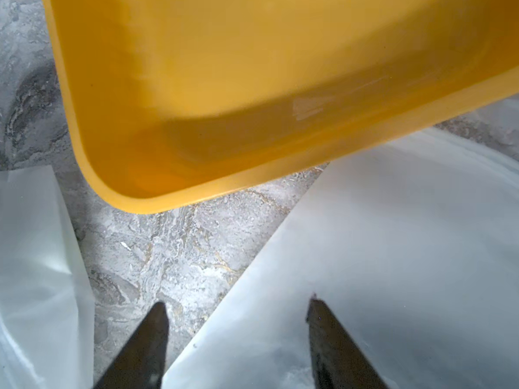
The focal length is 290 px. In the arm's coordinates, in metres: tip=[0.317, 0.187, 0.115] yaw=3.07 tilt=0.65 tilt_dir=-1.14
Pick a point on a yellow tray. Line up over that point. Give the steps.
Yellow tray: pixel (269, 33)
Where the gripper would land: (297, 249)
Offset right in the image ≈ -0.016 m
Offset up in the image ≈ 0.136 m
Image right, in the arm's axes = (cos(yaw), sin(yaw)) = (cos(3.07), sin(3.07)) = (-0.997, 0.072)
Image up, in the arm's axes = (-sin(yaw), cos(yaw)) = (-0.072, -0.997)
Move = offset right · image right + offset up · image up = -0.016 · (-0.997, 0.072) + 0.136 · (-0.072, -0.997) = (0.006, -0.137) m
Target = tip + move = (0.317, 0.187) + (0.006, -0.137) = (0.323, 0.050) m
Distance to move = √(0.006² + (-0.137)²) = 0.137 m
Already lined up (within 0.02 m)? 0.137 ≥ 0.02, so no
